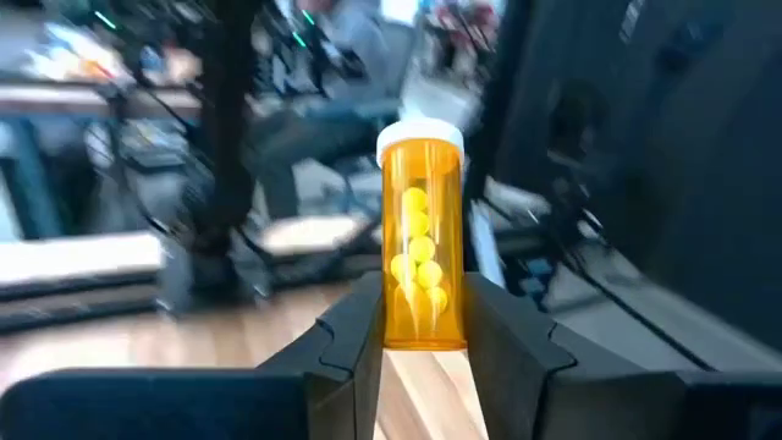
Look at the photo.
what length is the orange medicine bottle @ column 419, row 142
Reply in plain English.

Measured along its longest side, the orange medicine bottle @ column 419, row 142 is about 6.0 centimeters.

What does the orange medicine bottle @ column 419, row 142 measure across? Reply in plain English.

The breadth of the orange medicine bottle @ column 419, row 142 is about 2.0 centimeters.

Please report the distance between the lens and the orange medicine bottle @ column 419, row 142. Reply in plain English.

The camera depth at the orange medicine bottle @ column 419, row 142 is 10.5 centimeters.

